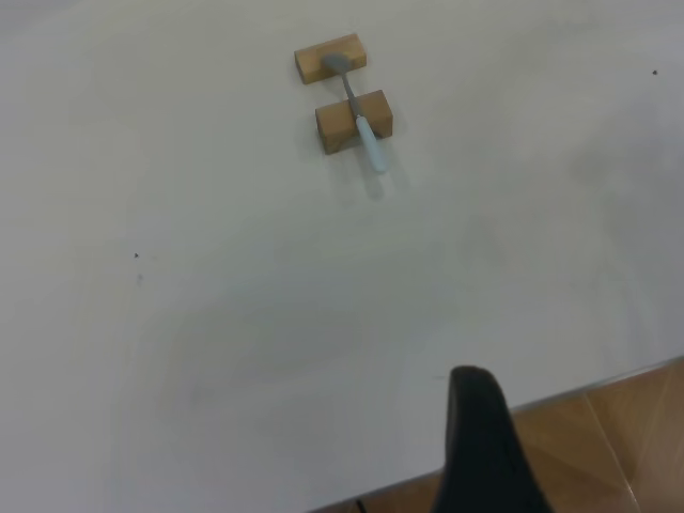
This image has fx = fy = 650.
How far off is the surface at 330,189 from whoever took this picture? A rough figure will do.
Around 54 centimeters
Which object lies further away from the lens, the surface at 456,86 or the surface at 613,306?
The surface at 456,86
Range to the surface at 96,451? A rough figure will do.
Around 46 centimeters
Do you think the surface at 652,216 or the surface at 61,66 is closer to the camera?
The surface at 652,216
